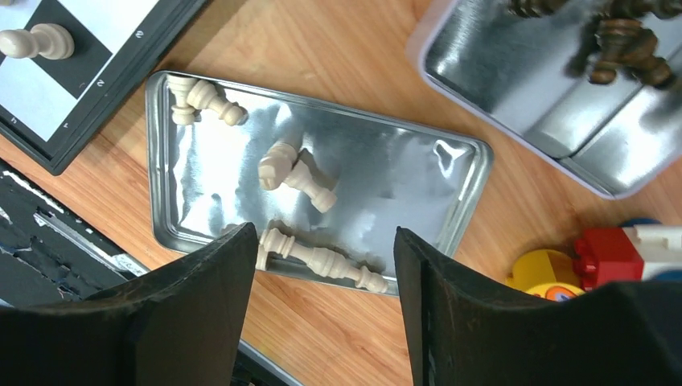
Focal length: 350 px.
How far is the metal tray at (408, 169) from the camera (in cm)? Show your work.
Real span ~ 19.7 cm
Opposite edges: (148, 154), (468, 220)
Apparent span = sqrt((468 - 148)**2 + (220 - 154)**2) = 327 px
Distance from the camera = focal length * real span / apparent span = 350 * 19.7 / 327 = 21.1 cm
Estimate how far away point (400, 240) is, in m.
0.13
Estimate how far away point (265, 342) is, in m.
0.29
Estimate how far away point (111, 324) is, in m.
0.05
